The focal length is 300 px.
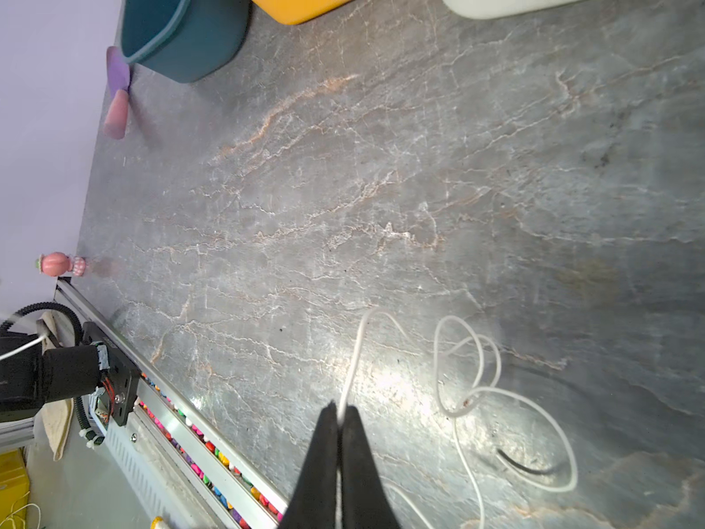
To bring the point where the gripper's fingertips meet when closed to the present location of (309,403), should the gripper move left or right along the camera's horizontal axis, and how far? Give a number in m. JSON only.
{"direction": "left", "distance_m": 0.025}

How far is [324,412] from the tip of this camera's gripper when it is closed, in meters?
0.010

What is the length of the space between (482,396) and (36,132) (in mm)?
775

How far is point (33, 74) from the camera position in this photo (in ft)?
1.583

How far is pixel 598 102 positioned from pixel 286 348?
232 millimetres

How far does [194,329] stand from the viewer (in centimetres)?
30.5

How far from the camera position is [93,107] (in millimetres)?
541

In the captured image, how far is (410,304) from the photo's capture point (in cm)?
18.3

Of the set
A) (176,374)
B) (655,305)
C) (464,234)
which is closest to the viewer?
(655,305)

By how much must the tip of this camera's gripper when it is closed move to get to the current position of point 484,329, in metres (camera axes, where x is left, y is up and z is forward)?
(-0.075, 0.015, 0.066)

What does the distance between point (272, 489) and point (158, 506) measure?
180 millimetres

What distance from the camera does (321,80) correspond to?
0.235 m

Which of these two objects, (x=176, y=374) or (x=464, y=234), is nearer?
(x=464, y=234)

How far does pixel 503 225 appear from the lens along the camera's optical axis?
16.0 cm

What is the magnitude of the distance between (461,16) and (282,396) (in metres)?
0.271

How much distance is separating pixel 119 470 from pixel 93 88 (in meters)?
0.624

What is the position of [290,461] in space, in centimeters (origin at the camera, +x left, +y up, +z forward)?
(4.7, -13.7, 22.4)

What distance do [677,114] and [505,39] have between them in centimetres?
8.5

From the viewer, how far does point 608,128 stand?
0.140 m

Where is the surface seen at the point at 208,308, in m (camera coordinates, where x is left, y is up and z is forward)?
(0.147, -0.041, 0.295)

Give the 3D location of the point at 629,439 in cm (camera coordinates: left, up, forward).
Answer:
(-11.4, -6.7, 13.0)

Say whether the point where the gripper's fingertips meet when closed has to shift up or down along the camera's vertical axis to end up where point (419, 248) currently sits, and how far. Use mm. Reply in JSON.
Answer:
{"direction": "up", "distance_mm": 57}

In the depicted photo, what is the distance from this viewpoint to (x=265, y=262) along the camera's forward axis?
25.4 centimetres

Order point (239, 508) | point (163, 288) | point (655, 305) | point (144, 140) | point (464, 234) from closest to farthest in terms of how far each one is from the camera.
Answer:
point (655, 305), point (464, 234), point (239, 508), point (163, 288), point (144, 140)

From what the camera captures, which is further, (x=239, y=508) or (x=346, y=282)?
(x=239, y=508)

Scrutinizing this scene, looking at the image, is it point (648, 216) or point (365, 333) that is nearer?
point (648, 216)

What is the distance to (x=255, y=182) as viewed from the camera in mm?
269
